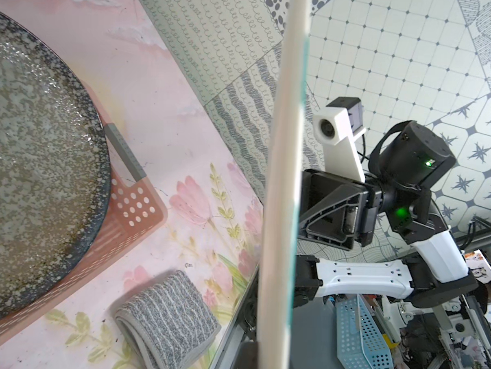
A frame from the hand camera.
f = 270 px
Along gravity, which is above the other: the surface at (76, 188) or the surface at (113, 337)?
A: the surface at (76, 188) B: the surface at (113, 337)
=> A: the surface at (76, 188)
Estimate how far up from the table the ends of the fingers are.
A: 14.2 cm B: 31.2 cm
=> B: 31.2 cm
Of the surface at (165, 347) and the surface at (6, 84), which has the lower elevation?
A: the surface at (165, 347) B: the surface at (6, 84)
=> A: the surface at (165, 347)
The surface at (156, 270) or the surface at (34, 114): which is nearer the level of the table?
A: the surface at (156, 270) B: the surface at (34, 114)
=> A: the surface at (156, 270)
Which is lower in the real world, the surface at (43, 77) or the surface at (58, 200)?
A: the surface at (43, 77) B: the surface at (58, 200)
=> B: the surface at (58, 200)
